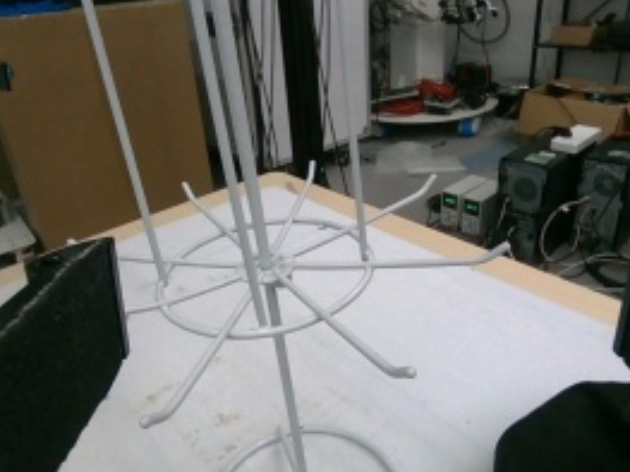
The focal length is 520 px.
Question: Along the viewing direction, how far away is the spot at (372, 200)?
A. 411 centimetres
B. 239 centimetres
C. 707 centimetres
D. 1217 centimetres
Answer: B.

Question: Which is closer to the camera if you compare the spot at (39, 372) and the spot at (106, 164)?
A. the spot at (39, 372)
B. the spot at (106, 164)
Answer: A.

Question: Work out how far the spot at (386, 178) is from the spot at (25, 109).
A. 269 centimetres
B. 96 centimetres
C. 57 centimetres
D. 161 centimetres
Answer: D.

